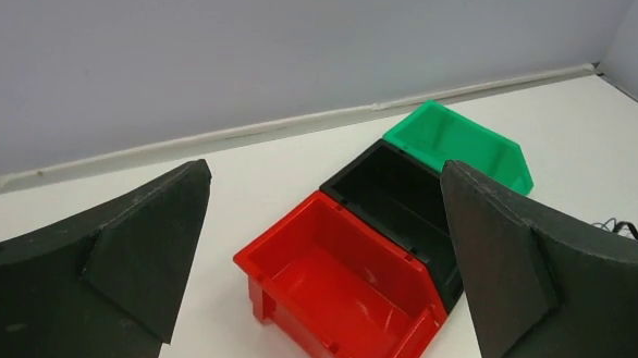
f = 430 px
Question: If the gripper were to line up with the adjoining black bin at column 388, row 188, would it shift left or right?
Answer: I'm going with right.

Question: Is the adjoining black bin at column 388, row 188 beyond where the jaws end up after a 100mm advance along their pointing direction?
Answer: Yes

